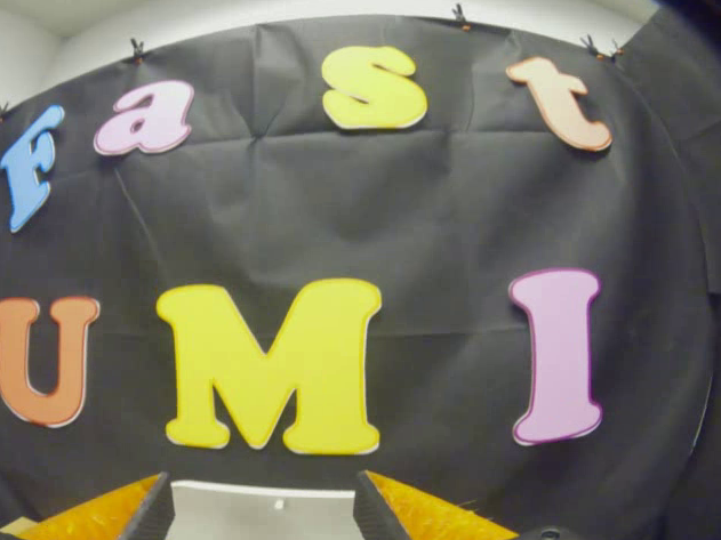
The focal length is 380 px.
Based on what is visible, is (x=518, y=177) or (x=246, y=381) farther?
(x=518, y=177)

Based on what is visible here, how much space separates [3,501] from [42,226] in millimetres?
798

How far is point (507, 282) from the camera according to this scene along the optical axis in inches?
20.59

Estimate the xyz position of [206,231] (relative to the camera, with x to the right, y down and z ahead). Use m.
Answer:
(-0.240, -0.075, 0.542)

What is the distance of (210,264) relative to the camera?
1.744 feet

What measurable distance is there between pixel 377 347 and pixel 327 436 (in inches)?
6.53

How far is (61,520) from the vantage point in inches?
2.24

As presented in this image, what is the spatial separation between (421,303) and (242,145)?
41.7 cm

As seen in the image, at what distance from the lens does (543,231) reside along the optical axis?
53.4cm

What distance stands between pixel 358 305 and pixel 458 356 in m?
0.170

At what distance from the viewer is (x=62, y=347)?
1.592 feet

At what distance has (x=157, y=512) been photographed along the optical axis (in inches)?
3.55

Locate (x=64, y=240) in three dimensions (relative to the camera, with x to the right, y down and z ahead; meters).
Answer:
(-0.552, -0.088, 0.531)

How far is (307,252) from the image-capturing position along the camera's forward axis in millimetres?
544

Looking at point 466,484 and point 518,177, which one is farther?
point 518,177

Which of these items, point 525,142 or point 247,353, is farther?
point 525,142

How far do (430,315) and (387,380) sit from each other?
12.1 cm

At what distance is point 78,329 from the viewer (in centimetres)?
49.7

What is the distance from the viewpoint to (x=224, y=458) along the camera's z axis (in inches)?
18.47

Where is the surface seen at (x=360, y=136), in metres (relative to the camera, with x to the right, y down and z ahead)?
(0.011, -0.258, 0.588)

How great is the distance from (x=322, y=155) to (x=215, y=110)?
24.3 centimetres
